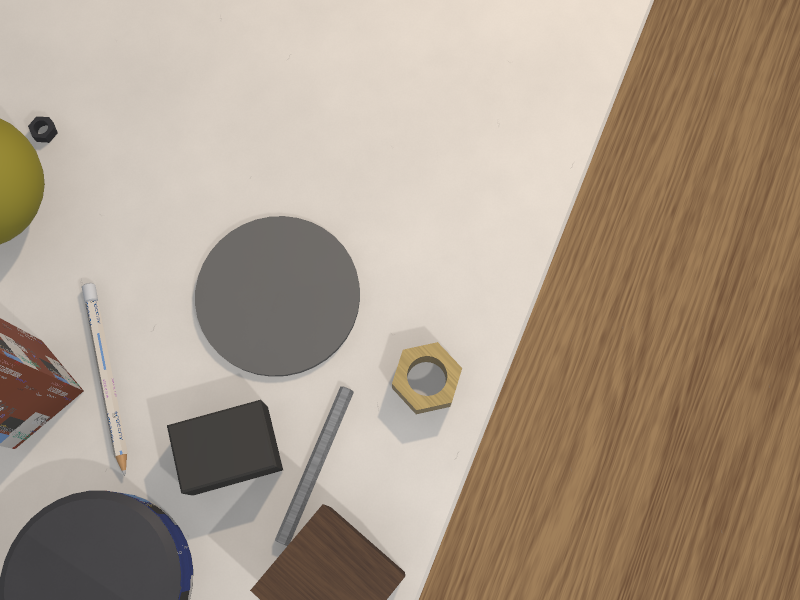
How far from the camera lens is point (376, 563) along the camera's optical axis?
0.406 metres

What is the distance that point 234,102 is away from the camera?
1.698 feet

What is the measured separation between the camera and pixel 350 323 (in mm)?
480

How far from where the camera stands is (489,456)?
1189mm

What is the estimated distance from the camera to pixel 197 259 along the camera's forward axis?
1.620 ft

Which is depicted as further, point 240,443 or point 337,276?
point 337,276

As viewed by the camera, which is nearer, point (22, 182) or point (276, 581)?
point (276, 581)

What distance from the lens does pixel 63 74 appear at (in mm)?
522

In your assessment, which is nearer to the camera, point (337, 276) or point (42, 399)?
point (42, 399)

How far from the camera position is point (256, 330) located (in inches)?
18.87

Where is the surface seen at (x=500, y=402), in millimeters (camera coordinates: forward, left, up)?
(1207, -135, -138)

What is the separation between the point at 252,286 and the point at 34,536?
16.3cm

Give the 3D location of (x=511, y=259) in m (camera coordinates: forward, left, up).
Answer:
(0.493, -0.061, 0.022)

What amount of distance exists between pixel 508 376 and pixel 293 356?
0.771 meters

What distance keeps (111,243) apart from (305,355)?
0.415ft

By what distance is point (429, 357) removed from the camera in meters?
0.466

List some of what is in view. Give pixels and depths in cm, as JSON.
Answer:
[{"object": "pencil", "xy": [105, 375], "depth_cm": 47.1}, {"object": "coaster", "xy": [277, 296], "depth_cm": 48.4}]

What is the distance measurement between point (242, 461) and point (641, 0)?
0.352m
